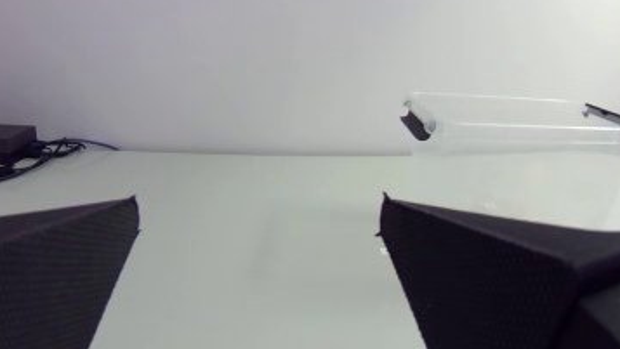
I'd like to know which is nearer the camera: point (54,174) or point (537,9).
Point (54,174).
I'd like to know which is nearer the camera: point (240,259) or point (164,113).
Point (240,259).
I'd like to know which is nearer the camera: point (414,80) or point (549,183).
Point (549,183).
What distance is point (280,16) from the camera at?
714 mm.
